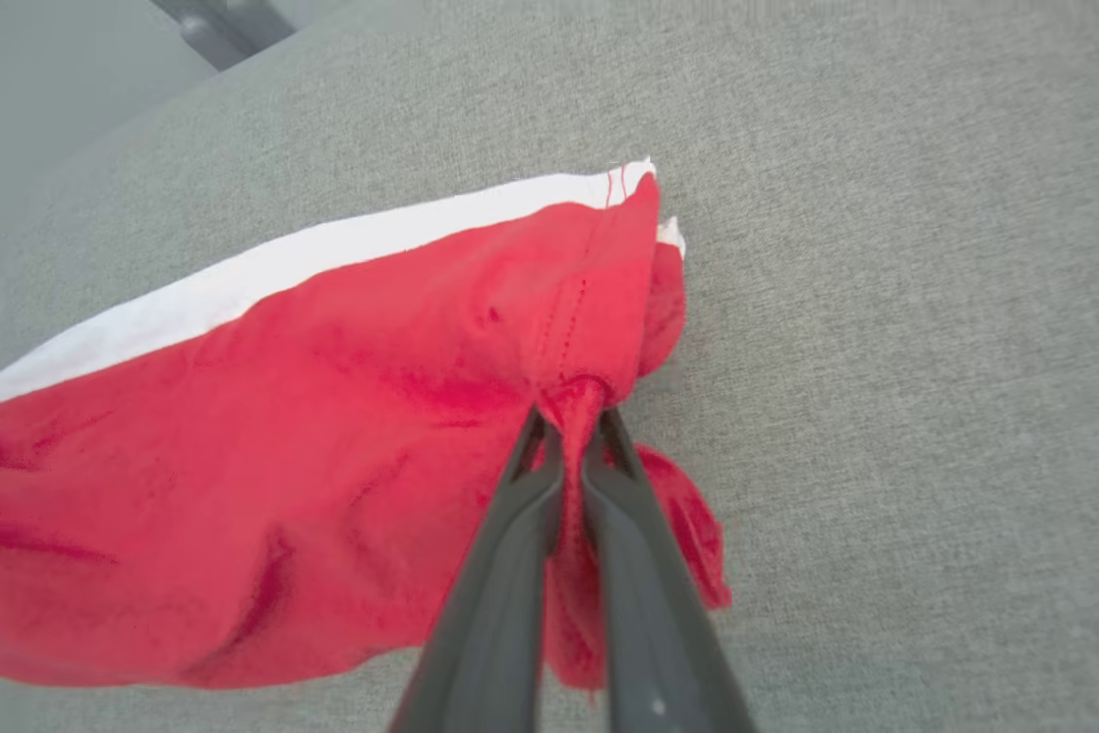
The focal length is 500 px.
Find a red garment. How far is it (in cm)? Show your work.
Pixel: (211, 476)
Edges: (297, 233), (297, 679)
Apparent span = 679 - 233 = 446 px
Physical span ≈ 16.4 cm
Depth = focal length * physical span / apparent span = 500 * 16.4 / 446 = 18.4 cm
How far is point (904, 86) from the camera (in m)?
0.164
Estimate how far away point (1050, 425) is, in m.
0.133
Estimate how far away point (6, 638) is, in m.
0.167
